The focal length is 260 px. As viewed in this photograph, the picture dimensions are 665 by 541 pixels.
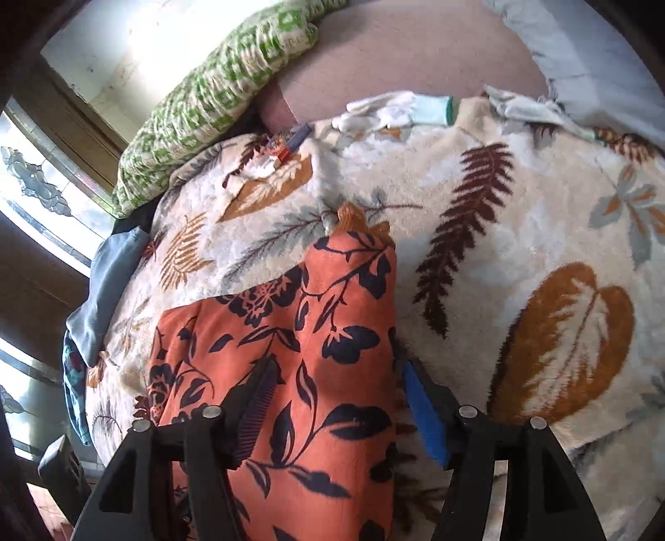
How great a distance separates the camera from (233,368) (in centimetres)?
16.1

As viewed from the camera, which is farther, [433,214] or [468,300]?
[433,214]

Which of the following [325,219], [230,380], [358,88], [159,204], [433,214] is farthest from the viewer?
[159,204]

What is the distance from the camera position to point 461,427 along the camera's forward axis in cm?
6.9

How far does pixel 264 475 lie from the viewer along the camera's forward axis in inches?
4.55

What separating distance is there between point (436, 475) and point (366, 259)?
5.79 inches

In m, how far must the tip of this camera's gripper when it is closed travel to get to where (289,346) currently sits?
0.045

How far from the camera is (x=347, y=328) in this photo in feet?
0.437

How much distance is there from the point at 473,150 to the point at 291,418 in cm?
30.9

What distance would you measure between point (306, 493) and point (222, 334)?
13.0 cm

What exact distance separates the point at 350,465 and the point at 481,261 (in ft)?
0.565

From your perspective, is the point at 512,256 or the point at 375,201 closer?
the point at 512,256

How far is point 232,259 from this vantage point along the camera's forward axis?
298mm

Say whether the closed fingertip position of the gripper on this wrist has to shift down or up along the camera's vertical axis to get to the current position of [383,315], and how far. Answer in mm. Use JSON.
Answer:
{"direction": "up", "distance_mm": 24}

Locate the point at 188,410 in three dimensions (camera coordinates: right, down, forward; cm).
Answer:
(-11.5, 9.1, 15.9)

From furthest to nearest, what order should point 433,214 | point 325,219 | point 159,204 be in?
point 159,204
point 325,219
point 433,214

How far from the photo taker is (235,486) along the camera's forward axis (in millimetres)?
117

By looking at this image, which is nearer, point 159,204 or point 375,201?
point 375,201

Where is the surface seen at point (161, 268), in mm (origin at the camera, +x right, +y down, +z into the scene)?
(-310, -44, 374)

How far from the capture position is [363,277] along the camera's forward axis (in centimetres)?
14.3

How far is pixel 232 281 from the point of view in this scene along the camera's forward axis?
0.914 ft

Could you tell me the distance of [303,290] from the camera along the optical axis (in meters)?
0.171

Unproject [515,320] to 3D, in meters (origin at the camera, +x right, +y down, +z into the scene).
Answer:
(0.130, 0.020, 0.152)

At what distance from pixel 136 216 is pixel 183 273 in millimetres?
356

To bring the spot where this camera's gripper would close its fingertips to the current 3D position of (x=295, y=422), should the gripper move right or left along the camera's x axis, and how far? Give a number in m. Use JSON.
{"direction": "left", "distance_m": 0.024}

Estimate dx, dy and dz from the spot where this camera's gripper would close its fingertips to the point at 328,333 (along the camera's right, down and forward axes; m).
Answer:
(-0.005, -0.015, 0.007)

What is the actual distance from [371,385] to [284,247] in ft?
0.624
